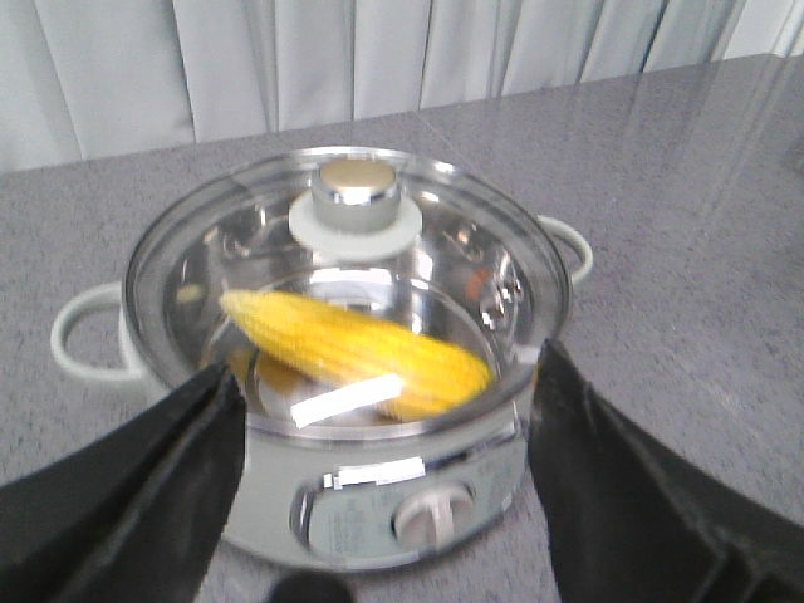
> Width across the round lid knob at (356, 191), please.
4.2cm.
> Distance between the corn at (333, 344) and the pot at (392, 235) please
8.4cm.
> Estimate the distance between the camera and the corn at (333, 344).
36.0cm.
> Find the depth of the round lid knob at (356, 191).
29.6cm.
